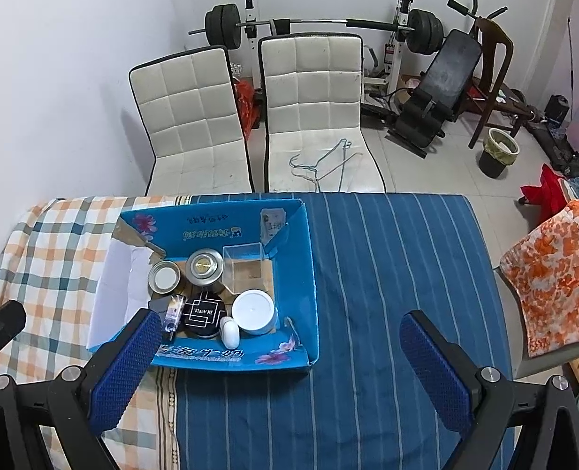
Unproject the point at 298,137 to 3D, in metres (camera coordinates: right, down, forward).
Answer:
(0.038, -0.392, 1.105)

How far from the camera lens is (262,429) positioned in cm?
36.1

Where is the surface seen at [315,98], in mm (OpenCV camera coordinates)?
(102, -526, 1021)

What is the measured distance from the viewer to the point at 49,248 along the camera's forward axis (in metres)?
0.500

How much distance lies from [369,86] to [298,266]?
2.042 metres

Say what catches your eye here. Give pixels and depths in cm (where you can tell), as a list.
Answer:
- shallow blue cardboard box (303, 286): 37.3 cm
- clear plastic cube (246, 269)
- striped blue cover (399, 276): 48.9 cm

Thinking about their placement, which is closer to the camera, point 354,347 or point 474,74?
point 354,347

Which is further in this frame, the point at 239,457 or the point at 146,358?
the point at 239,457

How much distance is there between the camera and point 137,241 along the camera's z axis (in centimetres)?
45.9

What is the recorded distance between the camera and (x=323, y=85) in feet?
3.215

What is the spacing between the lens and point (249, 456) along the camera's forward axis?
0.336m

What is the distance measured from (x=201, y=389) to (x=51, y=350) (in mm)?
327

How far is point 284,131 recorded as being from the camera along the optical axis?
43.88 inches

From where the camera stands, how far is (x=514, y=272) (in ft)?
2.351

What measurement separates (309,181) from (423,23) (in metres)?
1.325

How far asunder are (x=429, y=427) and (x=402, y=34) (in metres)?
1.967

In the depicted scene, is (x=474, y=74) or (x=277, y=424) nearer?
(x=277, y=424)

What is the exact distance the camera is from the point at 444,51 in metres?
1.346
